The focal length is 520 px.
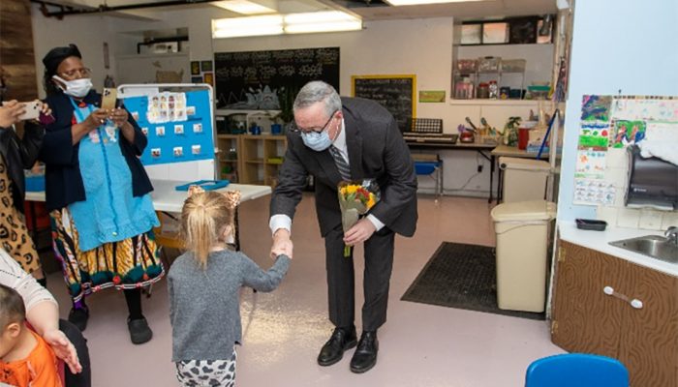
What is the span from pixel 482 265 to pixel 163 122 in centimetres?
272

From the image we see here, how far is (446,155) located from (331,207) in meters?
4.75

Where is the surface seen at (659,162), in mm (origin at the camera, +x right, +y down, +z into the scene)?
(1638, -161, 2664)

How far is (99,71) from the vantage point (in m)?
7.87

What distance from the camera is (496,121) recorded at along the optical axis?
266 inches

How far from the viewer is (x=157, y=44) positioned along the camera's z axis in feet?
28.1

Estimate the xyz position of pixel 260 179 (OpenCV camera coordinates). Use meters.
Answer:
(-1.20, -0.21, 7.89)

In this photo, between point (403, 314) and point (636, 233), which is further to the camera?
point (403, 314)

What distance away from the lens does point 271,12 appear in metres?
7.16

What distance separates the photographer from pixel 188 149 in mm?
3891

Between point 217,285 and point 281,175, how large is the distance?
87 centimetres

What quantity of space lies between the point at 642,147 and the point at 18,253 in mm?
3239

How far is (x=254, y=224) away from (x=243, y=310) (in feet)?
7.50

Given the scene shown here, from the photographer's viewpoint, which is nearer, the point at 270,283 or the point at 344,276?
the point at 270,283

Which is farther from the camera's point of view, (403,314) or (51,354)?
(403,314)

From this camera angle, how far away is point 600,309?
8.26 ft

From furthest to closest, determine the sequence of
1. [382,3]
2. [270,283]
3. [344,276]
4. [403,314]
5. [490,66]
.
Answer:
[490,66] → [382,3] → [403,314] → [344,276] → [270,283]

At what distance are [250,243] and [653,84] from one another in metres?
3.50

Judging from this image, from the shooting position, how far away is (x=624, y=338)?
7.84 feet

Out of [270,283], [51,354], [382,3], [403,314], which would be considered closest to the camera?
[51,354]

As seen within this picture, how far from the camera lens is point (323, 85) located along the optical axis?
7.08 ft

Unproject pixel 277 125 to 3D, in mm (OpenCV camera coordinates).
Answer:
(-864, -959, 7312)

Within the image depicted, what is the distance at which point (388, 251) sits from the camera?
105 inches
